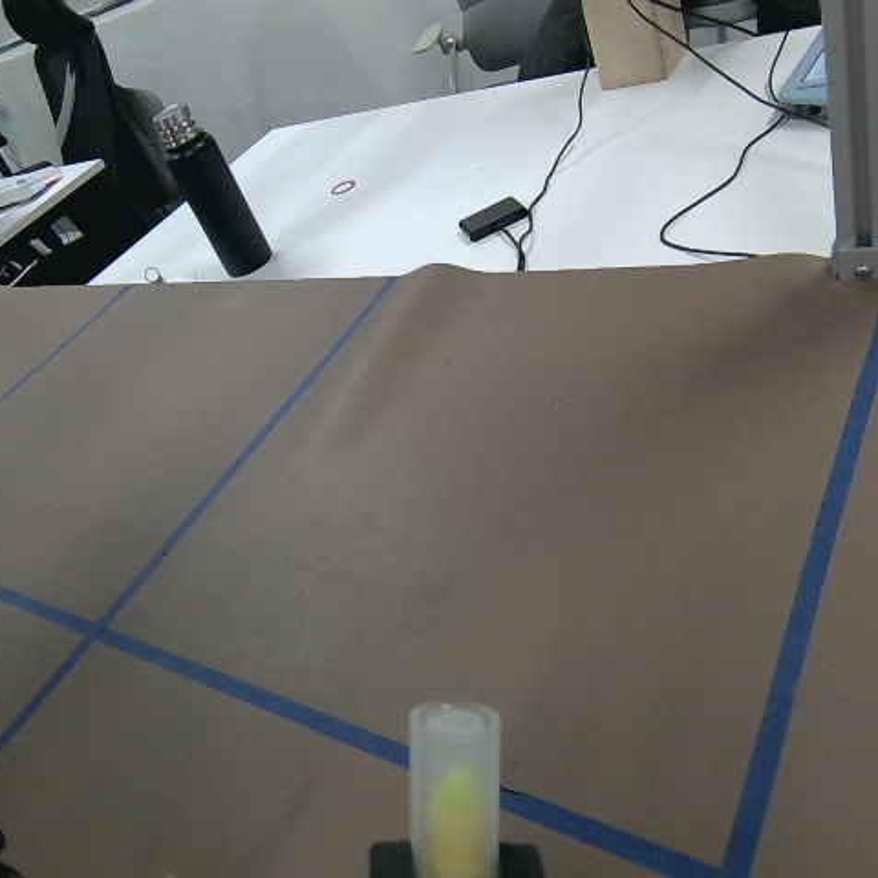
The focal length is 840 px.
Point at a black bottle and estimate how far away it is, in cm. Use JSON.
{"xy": [202, 172], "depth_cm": 108.9}
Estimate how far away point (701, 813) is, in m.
0.329
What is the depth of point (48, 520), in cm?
68.1
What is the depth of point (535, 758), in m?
0.373
